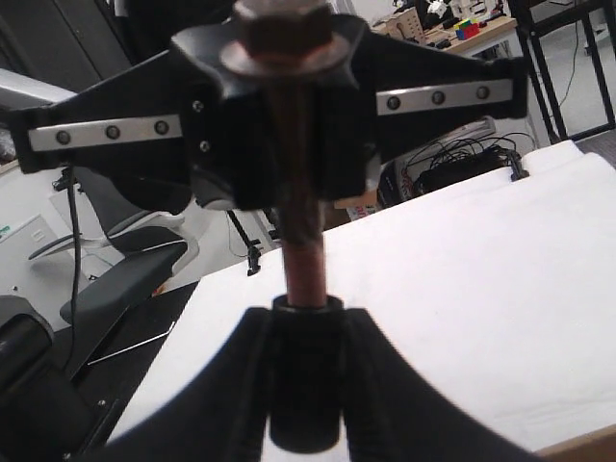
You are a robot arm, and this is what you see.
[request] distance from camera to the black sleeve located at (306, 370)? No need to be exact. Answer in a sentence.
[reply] It's roughly 102mm from the lens.
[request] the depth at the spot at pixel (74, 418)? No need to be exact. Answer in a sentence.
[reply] The camera is 518mm from the spot at pixel (74, 418).
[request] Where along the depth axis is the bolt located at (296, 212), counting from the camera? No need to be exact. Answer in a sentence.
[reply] It's 100mm away.
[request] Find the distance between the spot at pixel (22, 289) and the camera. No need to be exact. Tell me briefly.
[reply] 2108mm or so.
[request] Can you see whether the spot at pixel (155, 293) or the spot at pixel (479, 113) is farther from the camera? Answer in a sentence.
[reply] The spot at pixel (155, 293) is more distant.
